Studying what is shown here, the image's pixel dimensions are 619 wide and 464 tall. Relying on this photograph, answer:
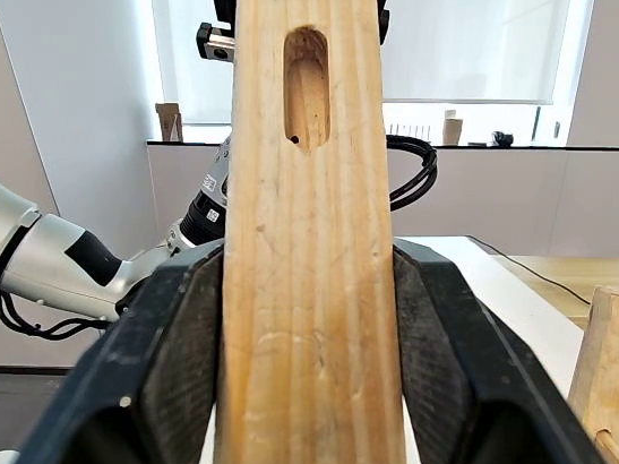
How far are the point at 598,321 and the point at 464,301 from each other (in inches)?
9.57

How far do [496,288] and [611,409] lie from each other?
57.5 cm

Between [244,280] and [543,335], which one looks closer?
[244,280]

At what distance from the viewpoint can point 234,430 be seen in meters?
0.071

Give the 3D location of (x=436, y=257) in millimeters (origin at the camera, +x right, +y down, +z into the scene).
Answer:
(27, 6, 75)

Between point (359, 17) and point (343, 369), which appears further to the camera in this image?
point (359, 17)

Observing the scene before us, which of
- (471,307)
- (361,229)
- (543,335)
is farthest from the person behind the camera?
(543,335)

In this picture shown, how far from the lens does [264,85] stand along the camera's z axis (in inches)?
3.60

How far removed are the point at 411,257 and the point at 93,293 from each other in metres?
0.312

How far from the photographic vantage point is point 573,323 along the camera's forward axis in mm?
636

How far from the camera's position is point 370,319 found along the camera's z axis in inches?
3.05

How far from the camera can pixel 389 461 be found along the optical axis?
2.81 inches

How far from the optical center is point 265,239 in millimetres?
81

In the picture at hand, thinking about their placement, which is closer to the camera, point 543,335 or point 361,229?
point 361,229

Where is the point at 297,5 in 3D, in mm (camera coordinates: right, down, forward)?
(-4, -63, 97)

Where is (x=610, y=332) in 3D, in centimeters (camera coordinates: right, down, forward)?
(19.5, 6.5, 22.5)

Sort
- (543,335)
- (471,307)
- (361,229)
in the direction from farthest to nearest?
(543,335) > (361,229) > (471,307)

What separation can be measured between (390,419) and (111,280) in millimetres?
305

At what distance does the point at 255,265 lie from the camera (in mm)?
79

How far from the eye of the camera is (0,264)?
272 millimetres

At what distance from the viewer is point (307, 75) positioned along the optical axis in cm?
9.9

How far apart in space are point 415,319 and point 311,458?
0.036m

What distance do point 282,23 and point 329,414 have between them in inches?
3.92
